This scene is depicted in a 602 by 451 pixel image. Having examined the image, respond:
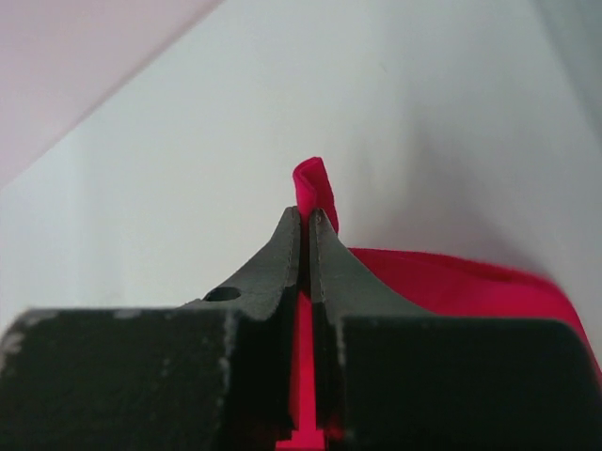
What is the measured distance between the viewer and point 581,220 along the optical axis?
0.630 ft

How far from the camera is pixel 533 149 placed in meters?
0.214

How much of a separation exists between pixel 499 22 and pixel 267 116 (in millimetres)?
202

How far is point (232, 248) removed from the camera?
0.332m

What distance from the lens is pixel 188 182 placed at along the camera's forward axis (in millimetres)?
391

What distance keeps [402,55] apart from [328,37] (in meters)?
0.075

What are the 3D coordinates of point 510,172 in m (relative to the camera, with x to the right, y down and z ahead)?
(0.128, -0.022, 0.219)

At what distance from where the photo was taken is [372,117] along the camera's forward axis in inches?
11.12

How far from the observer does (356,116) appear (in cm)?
29.1

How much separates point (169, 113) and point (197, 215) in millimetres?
130

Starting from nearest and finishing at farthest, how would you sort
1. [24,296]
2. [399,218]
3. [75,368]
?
1. [75,368]
2. [399,218]
3. [24,296]

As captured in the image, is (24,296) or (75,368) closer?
(75,368)

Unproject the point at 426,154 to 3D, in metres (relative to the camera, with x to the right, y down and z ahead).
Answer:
(0.086, -0.038, 0.252)

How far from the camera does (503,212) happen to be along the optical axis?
21.6 cm

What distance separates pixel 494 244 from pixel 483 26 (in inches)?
6.11

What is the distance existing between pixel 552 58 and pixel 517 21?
1.50 inches

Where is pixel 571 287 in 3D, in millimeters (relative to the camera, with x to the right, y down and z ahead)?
(148, 45, 190)

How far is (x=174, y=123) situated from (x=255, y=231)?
182mm

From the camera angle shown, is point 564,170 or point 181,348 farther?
point 564,170

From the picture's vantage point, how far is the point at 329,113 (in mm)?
306

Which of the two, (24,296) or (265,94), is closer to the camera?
(265,94)

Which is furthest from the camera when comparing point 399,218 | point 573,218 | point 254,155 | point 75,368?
point 254,155

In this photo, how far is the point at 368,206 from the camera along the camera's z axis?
265 millimetres
